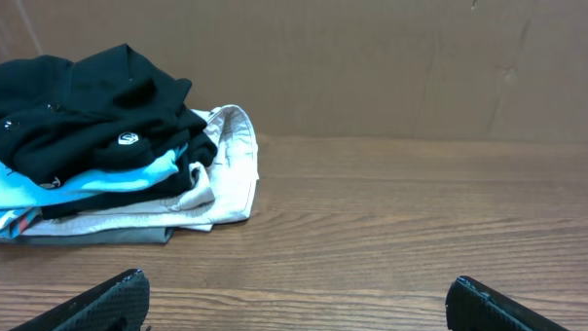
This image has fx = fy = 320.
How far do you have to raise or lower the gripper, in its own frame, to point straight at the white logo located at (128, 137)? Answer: Move the gripper 28 mm down.
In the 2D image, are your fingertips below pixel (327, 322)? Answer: No.
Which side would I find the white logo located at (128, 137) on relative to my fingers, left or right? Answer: Pretty sure it's left.
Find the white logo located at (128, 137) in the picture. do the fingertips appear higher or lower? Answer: In the picture, the fingertips appear lower than the white logo located at (128, 137).
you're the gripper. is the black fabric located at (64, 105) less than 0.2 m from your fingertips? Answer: no
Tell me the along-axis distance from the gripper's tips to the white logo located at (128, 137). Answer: 218 mm from the fingertips.
